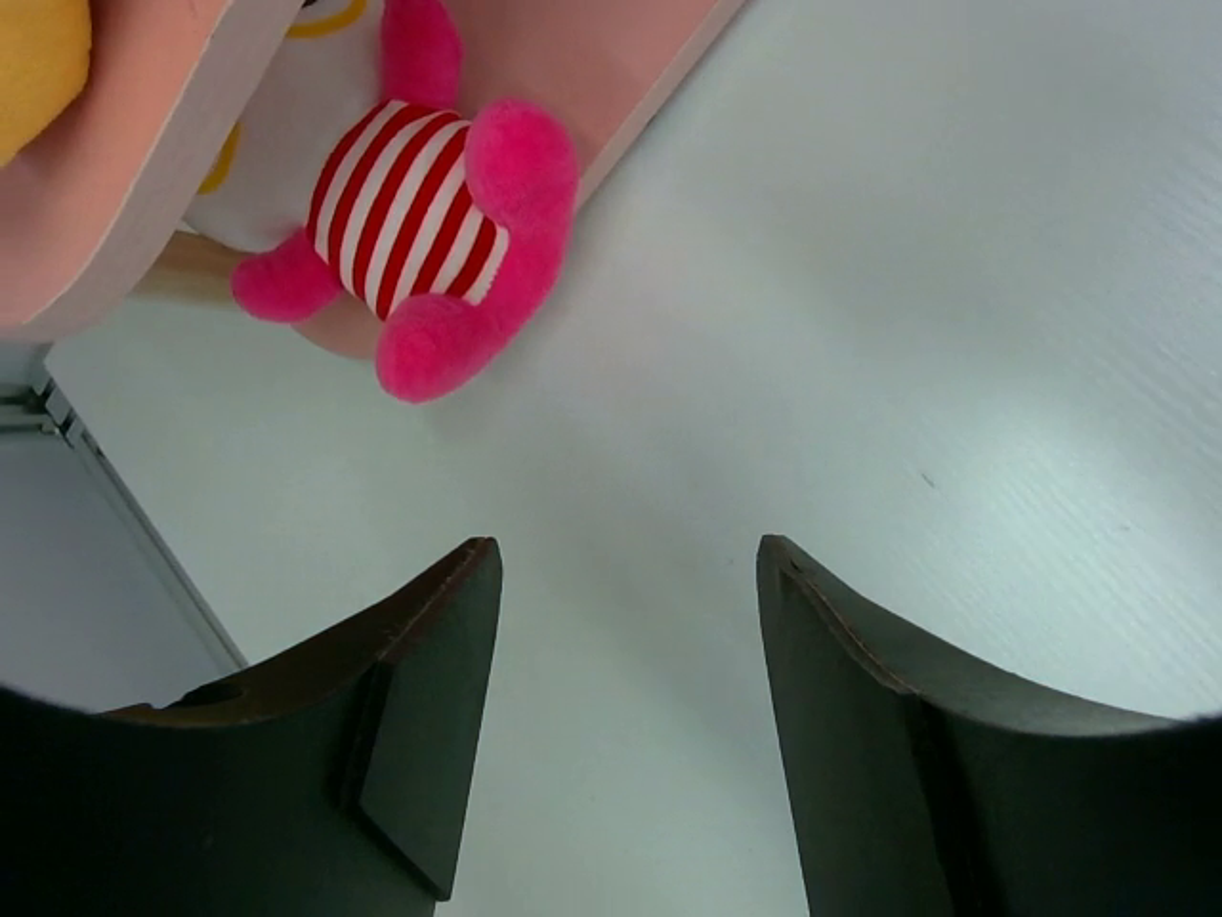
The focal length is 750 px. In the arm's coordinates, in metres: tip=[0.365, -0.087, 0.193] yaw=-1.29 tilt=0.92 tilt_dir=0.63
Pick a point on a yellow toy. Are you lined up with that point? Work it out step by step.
Yellow toy: pixel (41, 48)
Spot straight below the gripper: (800, 495)
Error right in the image ≈ -0.108 m
Error up in the image ≈ 0.102 m
Image right, in the arm's axes = (cos(yaw), sin(yaw)) = (cos(-1.29), sin(-1.29)) = (0.277, -0.961)
Image up, in the arm's axes = (-sin(yaw), cos(yaw)) = (0.961, 0.277)
Move = error right · image right + error up · image up = -0.108 · (0.277, -0.961) + 0.102 · (0.961, 0.277) = (0.068, 0.132) m
Goal = tip + move = (0.365, -0.087) + (0.068, 0.132) = (0.433, 0.045) m
Length of the move = √(0.068² + 0.132²) = 0.148 m
Lined up (within 0.02 m)? 0.148 ≥ 0.02, so no
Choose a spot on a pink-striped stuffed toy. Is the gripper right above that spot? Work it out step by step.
Pink-striped stuffed toy: pixel (440, 224)
Spot straight below the gripper: (800, 495)
Error right in the image ≈ -0.109 m
Error up in the image ≈ 0.099 m
Image right, in the arm's axes = (cos(yaw), sin(yaw)) = (cos(-1.29), sin(-1.29)) = (0.277, -0.961)
Image up, in the arm's axes = (-sin(yaw), cos(yaw)) = (0.961, 0.277)
Move = error right · image right + error up · image up = -0.109 · (0.277, -0.961) + 0.099 · (0.961, 0.277) = (0.065, 0.132) m
Goal = tip + move = (0.365, -0.087) + (0.065, 0.132) = (0.430, 0.045) m
Length of the move = √(0.065² + 0.132²) = 0.147 m
Lined up (within 0.02 m)? 0.147 ≥ 0.02, so no
